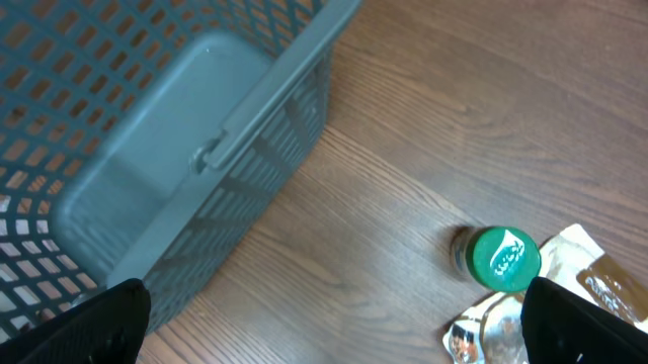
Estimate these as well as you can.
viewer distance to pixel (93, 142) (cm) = 41.0
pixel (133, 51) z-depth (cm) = 38.7
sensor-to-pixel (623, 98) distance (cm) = 42.2
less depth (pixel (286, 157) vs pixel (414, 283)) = pixel (286, 157)
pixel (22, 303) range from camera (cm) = 29.8
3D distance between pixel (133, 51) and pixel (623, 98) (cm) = 61.7
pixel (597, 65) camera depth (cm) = 43.2
